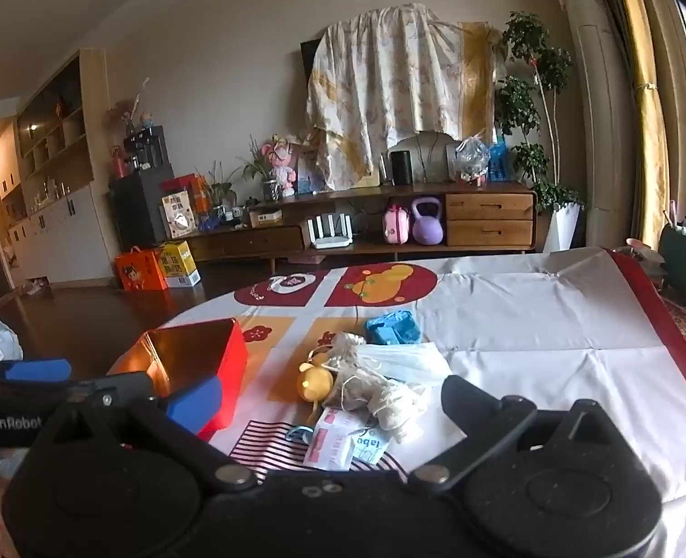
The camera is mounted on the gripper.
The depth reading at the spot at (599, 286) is 0.510 m.
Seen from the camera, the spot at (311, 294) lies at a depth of 0.701 m.
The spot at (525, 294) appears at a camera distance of 0.573 m.
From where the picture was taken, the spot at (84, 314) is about 2.112 m away.
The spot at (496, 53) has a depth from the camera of 1.489 m.
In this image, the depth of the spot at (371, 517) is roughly 0.044 m.
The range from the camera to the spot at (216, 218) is 2.309 m.
